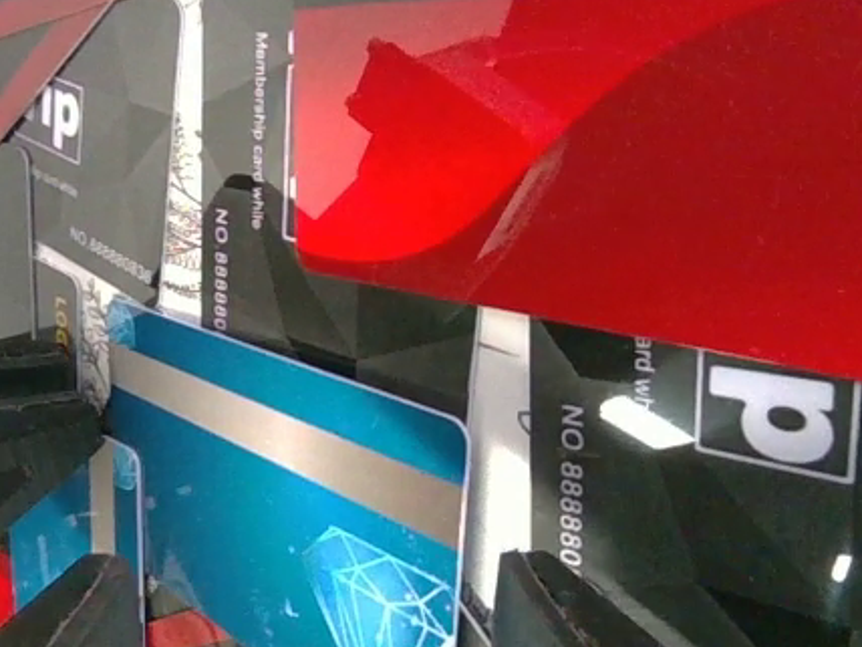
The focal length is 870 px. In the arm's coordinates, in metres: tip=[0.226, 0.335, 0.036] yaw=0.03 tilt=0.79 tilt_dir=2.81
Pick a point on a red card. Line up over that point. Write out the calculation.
Red card: at (705, 33)
Spot straight below the gripper: (452, 529)
Error right in the image ≈ 0.027 m
Error up in the image ≈ 0.060 m
Image right, in the arm's axes = (cos(yaw), sin(yaw)) = (cos(0.03), sin(0.03)) = (1.000, 0.030)
Image up, in the arm's axes = (-sin(yaw), cos(yaw)) = (-0.030, 1.000)
Move = error right * image right + error up * image up = 0.027 * (1.000, 0.030) + 0.060 * (-0.030, 1.000) = (0.025, 0.061) m
New position = tip + move = (0.226, 0.335) + (0.025, 0.061) = (0.251, 0.396) m
Distance to move = sqrt(0.025^2 + 0.061^2) = 0.066 m
Lined up to begin with (within 0.02 m)? 0.066 >= 0.02, so no
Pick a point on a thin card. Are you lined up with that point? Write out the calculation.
Thin card: at (260, 436)
Spot straight below the gripper: (452, 529)
Error right in the image ≈ -0.038 m
Error up in the image ≈ 0.003 m
Image right, in the arm's axes = (cos(yaw), sin(yaw)) = (cos(0.03), sin(0.03)) = (1.000, 0.030)
Image up, in the arm's axes = (-sin(yaw), cos(yaw)) = (-0.030, 1.000)
Move = error right * image right + error up * image up = -0.038 * (1.000, 0.030) + 0.003 * (-0.030, 1.000) = (-0.038, 0.002) m
New position = tip + move = (0.226, 0.335) + (-0.038, 0.002) = (0.188, 0.337) m
Distance to move = sqrt((-0.038)^2 + 0.002^2) = 0.038 m
Lined up (within 0.02 m)? 0.038 >= 0.02, so no
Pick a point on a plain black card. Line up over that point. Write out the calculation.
Plain black card: at (89, 134)
Spot straight below the gripper: (452, 529)
Error right in the image ≈ -0.085 m
Error up in the image ≈ 0.051 m
Image right, in the arm's axes = (cos(yaw), sin(yaw)) = (cos(0.03), sin(0.03)) = (1.000, 0.030)
Image up, in the arm's axes = (-sin(yaw), cos(yaw)) = (-0.030, 1.000)
Move = error right * image right + error up * image up = -0.085 * (1.000, 0.030) + 0.051 * (-0.030, 1.000) = (-0.087, 0.048) m
New position = tip + move = (0.226, 0.335) + (-0.087, 0.048) = (0.139, 0.383) m
Distance to move = sqrt((-0.087)^2 + 0.048^2) = 0.099 m
Lined up to begin with (within 0.02 m)? 0.099 >= 0.02, so no
